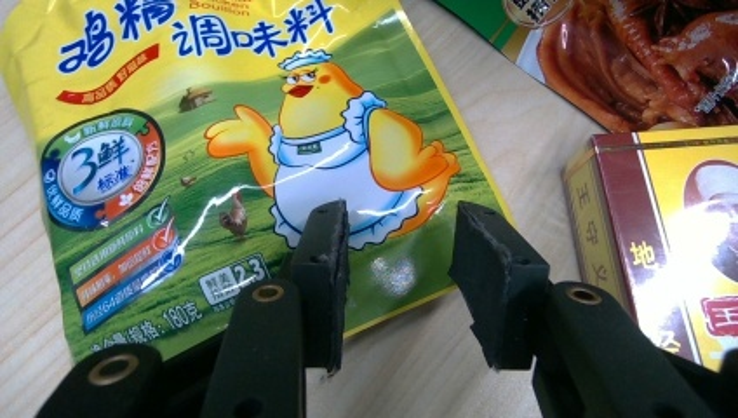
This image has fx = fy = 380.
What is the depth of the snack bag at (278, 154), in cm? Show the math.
Actual span: about 12.3 cm
Opposite edges: (42, 186), (465, 130)
Span in pixels = sqrt((465 - 42)^2 + (186 - 130)^2) = 427 px
Depth = focal length * actual span / span in pixels = 380 * 12.3 / 427 = 10.9 cm
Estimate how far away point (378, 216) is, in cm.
9.8
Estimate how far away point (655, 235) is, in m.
0.09
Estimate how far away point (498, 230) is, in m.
0.08
